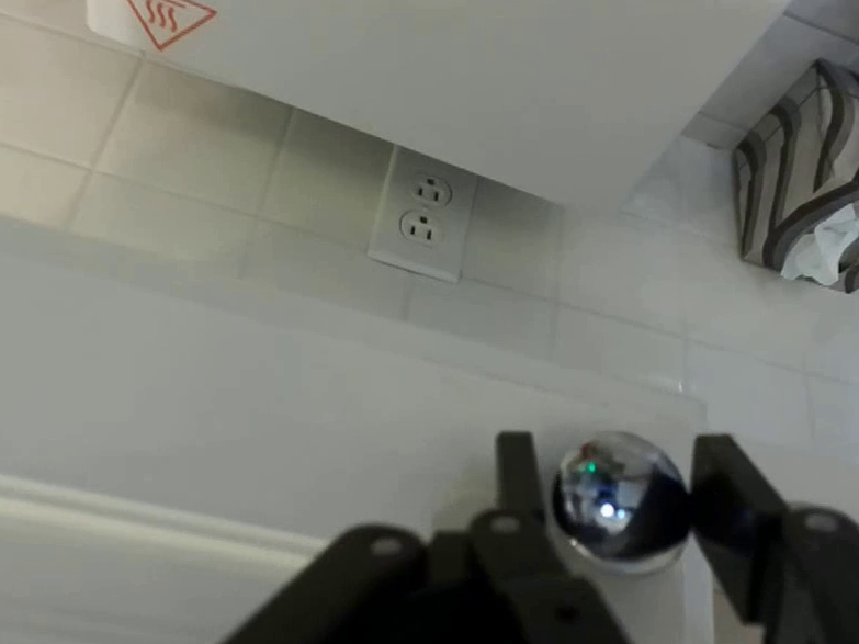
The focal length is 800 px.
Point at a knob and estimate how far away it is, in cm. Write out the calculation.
Position in the image: (619, 500)
Endpoints: (620, 432), (620, 566)
Size in pixels = 566 - 432 = 134 px
Actual size: about 2.9 cm
Distance = focal length * actual size / size in pixels = 800 * 2.9 / 134 = 17.3 cm
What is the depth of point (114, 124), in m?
0.57
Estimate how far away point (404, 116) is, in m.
0.51
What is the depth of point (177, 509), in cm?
16.0
